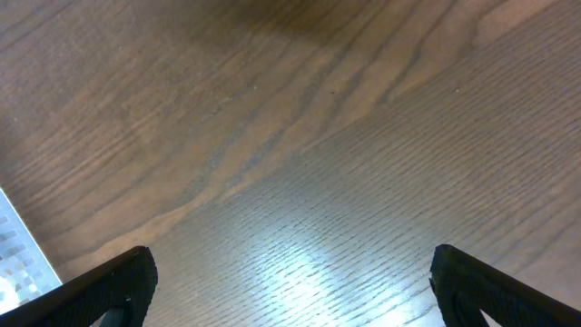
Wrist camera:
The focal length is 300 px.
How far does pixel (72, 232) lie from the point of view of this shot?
Roughly 0.255 m from the viewpoint.

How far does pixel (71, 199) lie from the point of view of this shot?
Roughly 0.250 m from the viewpoint.

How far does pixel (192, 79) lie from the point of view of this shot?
Roughly 0.226 m from the viewpoint.

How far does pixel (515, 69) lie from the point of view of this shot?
Roughly 0.204 m from the viewpoint.

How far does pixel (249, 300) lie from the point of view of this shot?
Roughly 0.249 m from the viewpoint.

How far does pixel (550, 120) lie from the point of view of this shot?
Roughly 0.207 m from the viewpoint.

